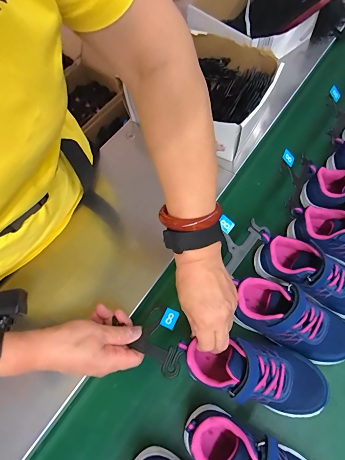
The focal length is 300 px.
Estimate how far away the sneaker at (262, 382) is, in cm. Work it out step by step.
Edge pixels: (178, 347), (328, 389)
Actual size parallel to the image plane ≈ 18.4 cm
Size in pixels = √((328 − 178)² + (389 − 347)²) = 156 px
Depth = focal length × actual size ÷ size in pixels = 300 × 18.4 ÷ 156 = 35.4 cm
